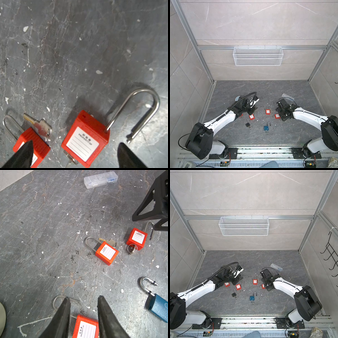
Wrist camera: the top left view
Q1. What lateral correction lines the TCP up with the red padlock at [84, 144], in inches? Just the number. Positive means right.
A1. 0.5

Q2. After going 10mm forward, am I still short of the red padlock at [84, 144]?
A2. Yes

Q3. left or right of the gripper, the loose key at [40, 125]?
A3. left

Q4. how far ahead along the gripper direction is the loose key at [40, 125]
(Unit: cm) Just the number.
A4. 6.2

